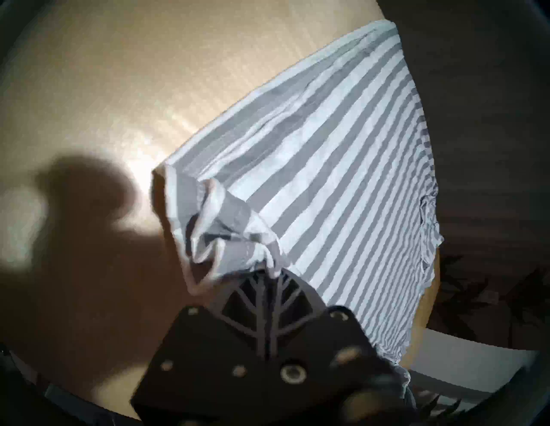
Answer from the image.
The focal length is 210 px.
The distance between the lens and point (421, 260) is 18.2 in.
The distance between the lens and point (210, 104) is 4.9 in.
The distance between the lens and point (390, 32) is 11.3 in.
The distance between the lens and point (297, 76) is 6.5 in.
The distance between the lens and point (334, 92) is 7.8 in.
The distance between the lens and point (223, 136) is 5.1 in.
